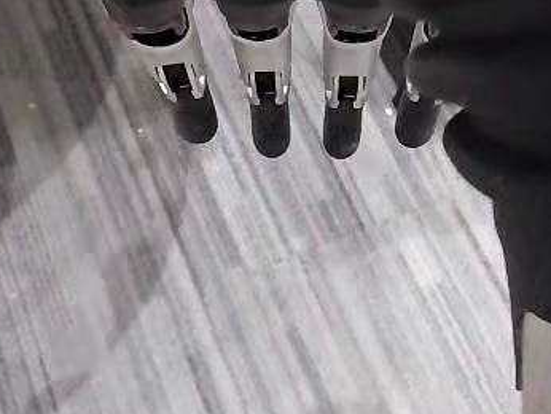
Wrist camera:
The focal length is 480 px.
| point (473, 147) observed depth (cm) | 5.7 |
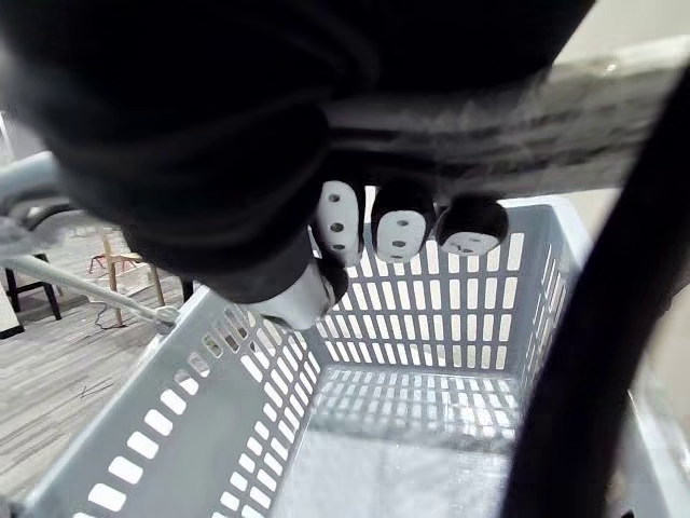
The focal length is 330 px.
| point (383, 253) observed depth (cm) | 10.1 |
